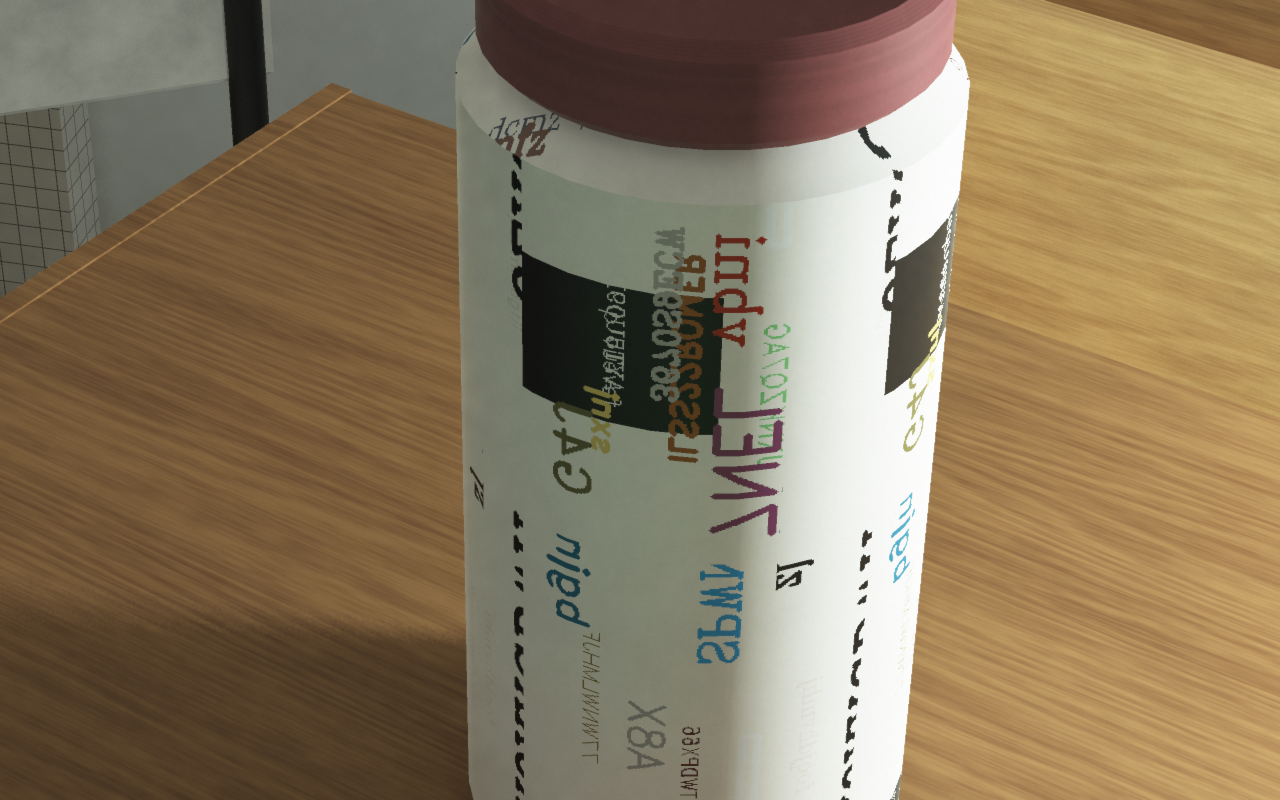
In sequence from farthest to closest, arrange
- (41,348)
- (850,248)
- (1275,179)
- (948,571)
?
(1275,179), (41,348), (948,571), (850,248)

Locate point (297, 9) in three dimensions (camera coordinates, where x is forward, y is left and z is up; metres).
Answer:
(2.211, 0.266, 0.304)

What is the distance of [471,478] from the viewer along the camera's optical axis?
39.7cm

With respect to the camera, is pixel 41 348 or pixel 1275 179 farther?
pixel 1275 179

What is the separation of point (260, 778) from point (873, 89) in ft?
0.54

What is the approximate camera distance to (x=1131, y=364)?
774mm

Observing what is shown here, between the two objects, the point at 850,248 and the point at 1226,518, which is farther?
the point at 1226,518

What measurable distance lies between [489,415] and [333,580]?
11.3 centimetres

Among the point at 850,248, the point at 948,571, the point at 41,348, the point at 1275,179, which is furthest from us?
the point at 1275,179

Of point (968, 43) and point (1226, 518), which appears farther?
point (968, 43)

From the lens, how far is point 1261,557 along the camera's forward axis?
49.8 centimetres

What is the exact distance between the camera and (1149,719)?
46.3 cm

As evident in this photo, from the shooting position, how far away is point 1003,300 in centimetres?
78.8

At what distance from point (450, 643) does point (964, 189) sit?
339 mm

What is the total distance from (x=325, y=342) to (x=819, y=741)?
179mm

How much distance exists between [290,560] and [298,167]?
0.13 m

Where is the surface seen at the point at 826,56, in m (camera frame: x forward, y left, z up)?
(0.339, -0.022, 0.041)

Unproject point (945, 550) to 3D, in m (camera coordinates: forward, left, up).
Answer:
(0.498, -0.054, -0.026)

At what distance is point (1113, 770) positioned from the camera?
0.45 metres

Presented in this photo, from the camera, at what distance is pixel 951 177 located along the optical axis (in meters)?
0.37

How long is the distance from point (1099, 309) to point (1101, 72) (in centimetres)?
7.1

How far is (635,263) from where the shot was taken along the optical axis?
35.2 cm

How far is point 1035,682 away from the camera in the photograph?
470 mm
